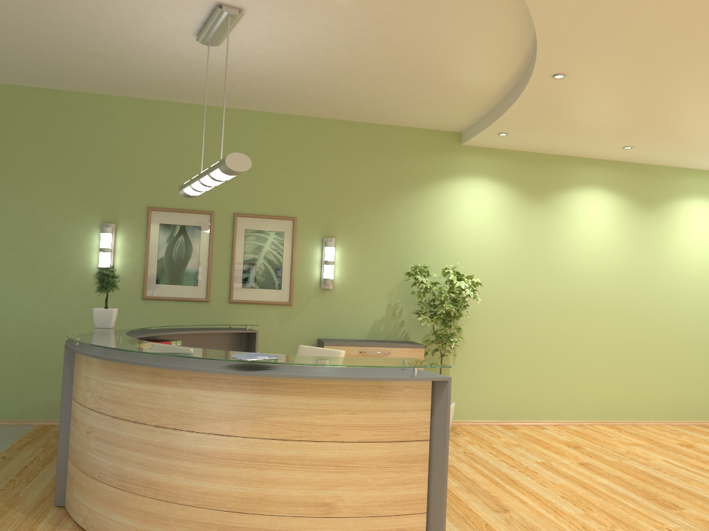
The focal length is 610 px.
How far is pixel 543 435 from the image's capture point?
693cm

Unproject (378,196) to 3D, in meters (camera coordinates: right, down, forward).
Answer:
(0.28, -0.80, 7.16)

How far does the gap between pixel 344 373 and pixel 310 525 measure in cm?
79

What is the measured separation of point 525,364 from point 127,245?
15.8 feet

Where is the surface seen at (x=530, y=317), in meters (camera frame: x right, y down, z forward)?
(2.16, 0.64, 7.52)

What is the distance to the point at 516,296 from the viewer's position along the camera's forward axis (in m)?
7.49

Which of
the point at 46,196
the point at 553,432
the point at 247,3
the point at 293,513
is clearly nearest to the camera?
the point at 293,513

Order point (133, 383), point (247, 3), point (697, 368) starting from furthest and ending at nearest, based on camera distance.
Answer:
point (697, 368) > point (247, 3) > point (133, 383)

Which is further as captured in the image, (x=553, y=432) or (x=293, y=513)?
(x=553, y=432)

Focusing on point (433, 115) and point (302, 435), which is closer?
point (302, 435)

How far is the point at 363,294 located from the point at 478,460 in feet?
7.48

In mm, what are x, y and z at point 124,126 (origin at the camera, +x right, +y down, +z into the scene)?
(-2462, -1489, 6587)

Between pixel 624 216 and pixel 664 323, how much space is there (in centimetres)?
148

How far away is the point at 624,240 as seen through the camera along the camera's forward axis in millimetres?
7838

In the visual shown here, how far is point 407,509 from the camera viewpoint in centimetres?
327

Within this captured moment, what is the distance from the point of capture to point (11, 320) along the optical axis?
629 centimetres

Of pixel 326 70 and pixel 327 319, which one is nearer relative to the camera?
pixel 326 70

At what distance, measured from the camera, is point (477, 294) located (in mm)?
6837

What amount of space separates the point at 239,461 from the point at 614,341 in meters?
5.98

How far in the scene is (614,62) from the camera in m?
4.67

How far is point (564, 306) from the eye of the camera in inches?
300

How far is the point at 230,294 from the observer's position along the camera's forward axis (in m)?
6.74

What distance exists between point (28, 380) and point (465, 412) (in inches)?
189
